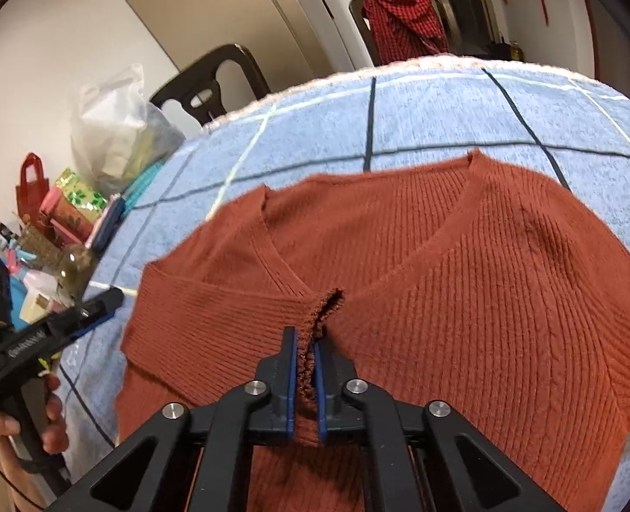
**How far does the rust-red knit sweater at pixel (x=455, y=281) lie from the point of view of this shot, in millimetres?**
Approximately 120 millimetres.

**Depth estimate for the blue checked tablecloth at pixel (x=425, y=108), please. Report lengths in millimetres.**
That's 227 millimetres.

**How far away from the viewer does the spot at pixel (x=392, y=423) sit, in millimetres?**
About 58 millimetres.

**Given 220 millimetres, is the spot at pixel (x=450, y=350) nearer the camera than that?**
Yep

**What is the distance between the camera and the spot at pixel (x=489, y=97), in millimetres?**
The spot at pixel (x=489, y=97) sits about 200 millimetres away.

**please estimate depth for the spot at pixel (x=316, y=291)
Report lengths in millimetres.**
153 millimetres from the camera.

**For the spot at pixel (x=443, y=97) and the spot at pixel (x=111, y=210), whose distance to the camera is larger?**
That would be the spot at pixel (x=111, y=210).

